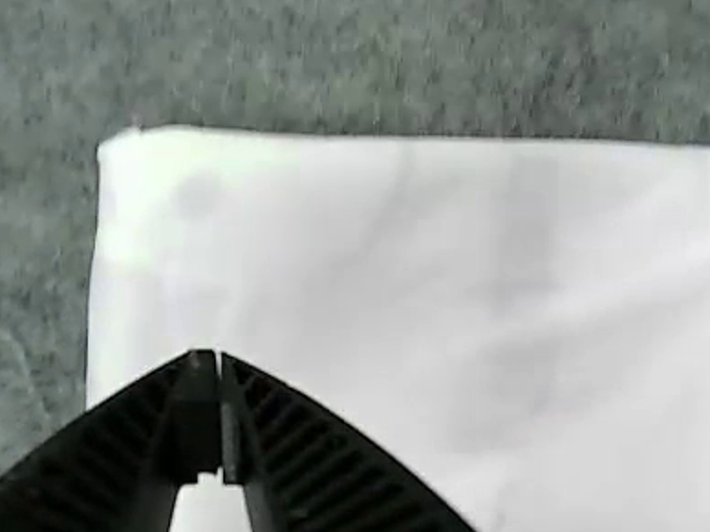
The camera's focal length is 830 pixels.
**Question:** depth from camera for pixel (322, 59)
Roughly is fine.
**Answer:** 20 centimetres

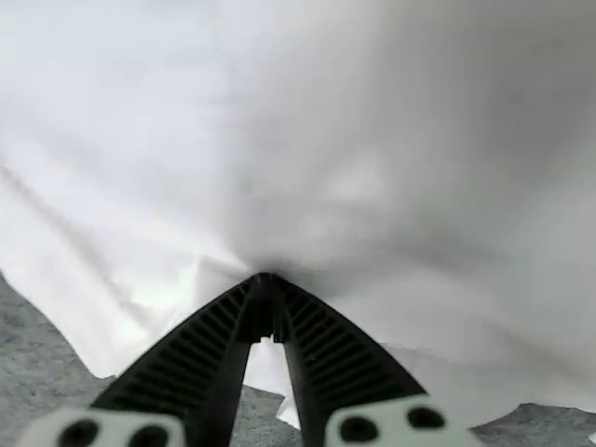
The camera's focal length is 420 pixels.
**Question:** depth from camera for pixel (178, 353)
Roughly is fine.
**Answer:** 9 centimetres

